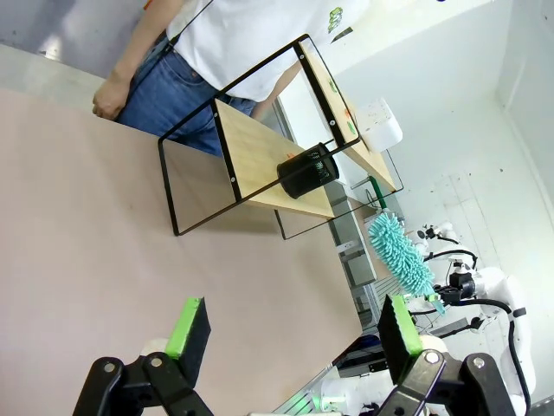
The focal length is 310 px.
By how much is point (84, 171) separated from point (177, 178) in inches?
8.32

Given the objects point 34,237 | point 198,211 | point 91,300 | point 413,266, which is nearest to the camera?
point 34,237

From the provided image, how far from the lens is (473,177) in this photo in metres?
3.270

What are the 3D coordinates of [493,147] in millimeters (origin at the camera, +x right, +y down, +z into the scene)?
(2641, -790, 3125)

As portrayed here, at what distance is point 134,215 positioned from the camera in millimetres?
484

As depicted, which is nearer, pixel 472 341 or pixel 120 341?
pixel 120 341

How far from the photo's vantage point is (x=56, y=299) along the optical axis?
1.043 feet

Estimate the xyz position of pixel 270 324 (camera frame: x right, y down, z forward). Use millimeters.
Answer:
(-15, 250, 673)

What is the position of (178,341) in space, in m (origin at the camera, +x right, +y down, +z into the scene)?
(-0.038, 0.049, 0.109)

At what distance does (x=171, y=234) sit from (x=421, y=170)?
373.4 cm

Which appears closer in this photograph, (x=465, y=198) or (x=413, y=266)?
(x=413, y=266)

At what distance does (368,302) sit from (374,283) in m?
0.141

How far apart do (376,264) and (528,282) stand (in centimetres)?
235.5

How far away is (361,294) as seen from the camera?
7.698ft

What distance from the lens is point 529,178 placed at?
2.852 meters

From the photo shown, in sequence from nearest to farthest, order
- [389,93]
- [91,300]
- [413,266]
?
[91,300]
[413,266]
[389,93]

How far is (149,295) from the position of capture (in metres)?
0.449

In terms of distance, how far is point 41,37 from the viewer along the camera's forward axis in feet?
3.307

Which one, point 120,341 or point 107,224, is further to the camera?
point 107,224

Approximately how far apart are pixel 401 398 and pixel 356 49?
8.295 feet

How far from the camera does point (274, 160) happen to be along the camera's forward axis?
2.066 feet

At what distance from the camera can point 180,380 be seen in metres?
0.089

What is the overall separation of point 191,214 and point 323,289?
0.539m
